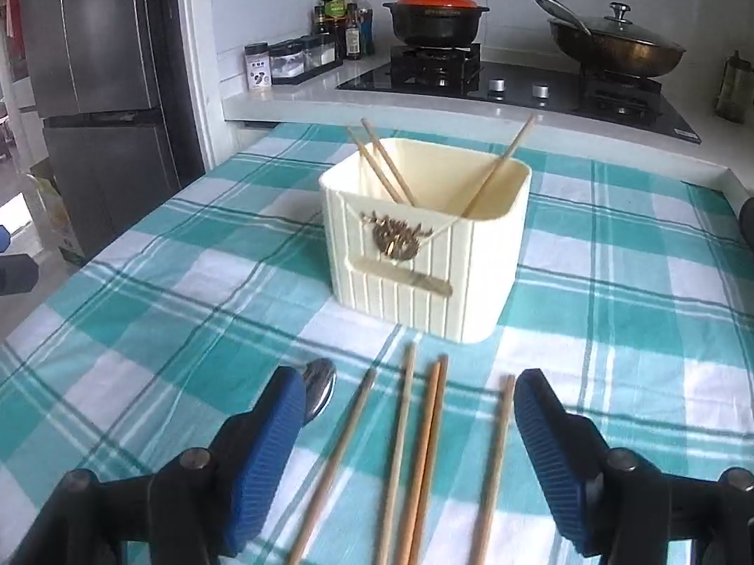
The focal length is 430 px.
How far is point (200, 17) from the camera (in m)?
0.71
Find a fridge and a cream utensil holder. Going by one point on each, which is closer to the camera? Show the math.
Fridge: pixel (101, 93), depth ~ 90.9 cm
Cream utensil holder: pixel (432, 269), depth ~ 33.4 cm
Compare the depths: 33.4 < 90.9
Answer: cream utensil holder
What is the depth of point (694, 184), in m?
0.62
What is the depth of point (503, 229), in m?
0.31
